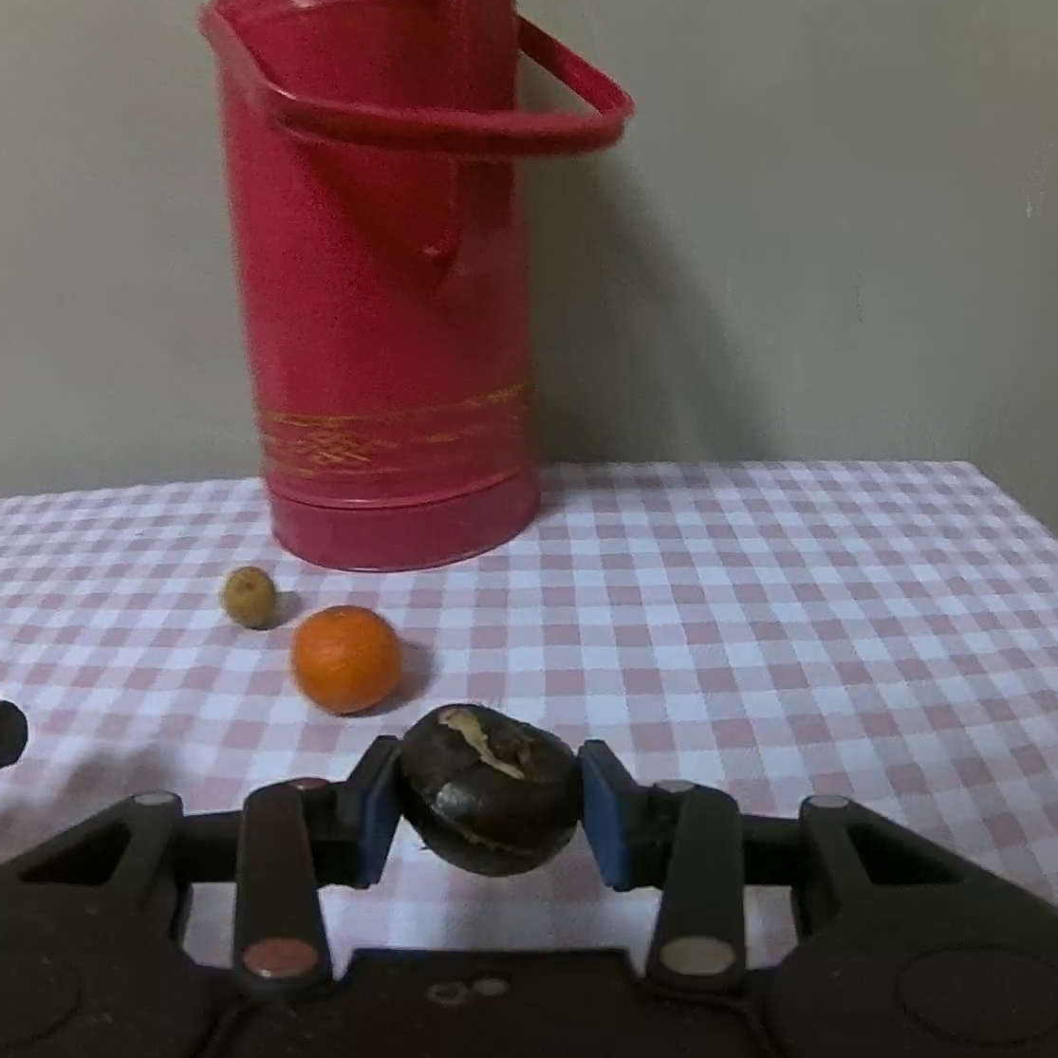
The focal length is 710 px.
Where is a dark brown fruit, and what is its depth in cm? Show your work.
Pixel: (490, 785)
Edge pixels: (401, 757), (574, 829)
Apparent span = sqrt((574 - 401)**2 + (829 - 757)**2) = 187 px
Actual span ~ 3.5 cm
Distance from the camera = focal length * actual span / apparent span = 710 * 3.5 / 187 = 13.3 cm
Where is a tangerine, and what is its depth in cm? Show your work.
Pixel: (347, 657)
Edge pixels: (290, 660), (401, 660)
Apparent span = 401 - 290 = 111 px
Actual span ~ 4.0 cm
Distance from the camera = focal length * actual span / apparent span = 710 * 4.0 / 111 = 25.6 cm
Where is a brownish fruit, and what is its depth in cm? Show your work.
Pixel: (248, 597)
Edge pixels: (249, 566), (249, 627)
Apparent span = 627 - 566 = 61 px
Actual span ~ 2.7 cm
Distance from the camera = focal length * actual span / apparent span = 710 * 2.7 / 61 = 31.4 cm
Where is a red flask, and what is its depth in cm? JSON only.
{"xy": [379, 130], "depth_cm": 19.3}
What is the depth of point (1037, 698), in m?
0.229
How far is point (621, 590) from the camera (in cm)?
31.7
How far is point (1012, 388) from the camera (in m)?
0.408
